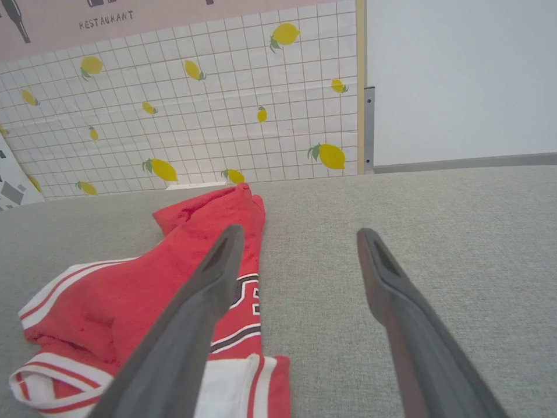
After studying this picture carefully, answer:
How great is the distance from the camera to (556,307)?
0.624 ft

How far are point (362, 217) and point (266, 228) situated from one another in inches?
4.12

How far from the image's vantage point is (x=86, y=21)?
736 millimetres

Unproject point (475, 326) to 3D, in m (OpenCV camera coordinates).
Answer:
(0.135, 0.081, 0.189)

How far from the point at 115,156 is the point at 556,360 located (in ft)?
3.56

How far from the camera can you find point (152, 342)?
63 mm

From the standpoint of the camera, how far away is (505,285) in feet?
0.70

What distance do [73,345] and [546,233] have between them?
1.330 feet

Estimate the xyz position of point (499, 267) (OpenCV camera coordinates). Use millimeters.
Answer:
(183, 49, 227)

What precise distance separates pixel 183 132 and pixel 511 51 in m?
0.98

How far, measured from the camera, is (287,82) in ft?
2.46

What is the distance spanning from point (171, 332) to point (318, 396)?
13.4cm

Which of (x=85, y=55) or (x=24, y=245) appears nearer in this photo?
(x=24, y=245)

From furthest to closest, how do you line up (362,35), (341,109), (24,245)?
1. (341,109)
2. (362,35)
3. (24,245)

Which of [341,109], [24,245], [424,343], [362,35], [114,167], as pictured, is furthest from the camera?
[114,167]

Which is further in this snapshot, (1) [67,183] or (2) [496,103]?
(1) [67,183]

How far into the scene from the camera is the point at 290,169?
87.8cm

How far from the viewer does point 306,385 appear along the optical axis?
169 mm

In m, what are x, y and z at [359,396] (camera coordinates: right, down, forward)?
(0.046, 0.107, 0.160)

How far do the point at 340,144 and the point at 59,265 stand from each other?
69.8cm

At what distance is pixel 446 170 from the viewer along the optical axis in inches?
15.53

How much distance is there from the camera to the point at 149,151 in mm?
916
